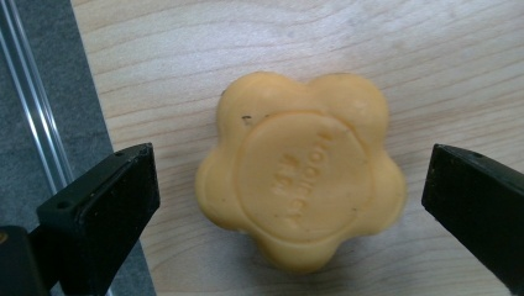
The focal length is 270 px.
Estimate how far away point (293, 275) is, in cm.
11.6
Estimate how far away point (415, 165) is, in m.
0.11
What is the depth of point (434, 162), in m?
0.08
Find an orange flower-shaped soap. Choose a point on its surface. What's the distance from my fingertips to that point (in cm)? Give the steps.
Where the fingertips would meet: at (286, 152), depth ~ 11.2 cm
Orange flower-shaped soap: at (300, 185), depth ~ 7.4 cm
Ahead = object depth - fingertip depth = 7.4 - 11.2 = -3.8 cm
Right of the fingertips ~ 0.1 cm
Down from the fingertips ~ 0.8 cm
Straight-line distance = sqrt(ahead**2 + right**2 + down**2) = sqrt((-3.8)**2 + 0.1**2 + 0.8**2) = 3.9 cm
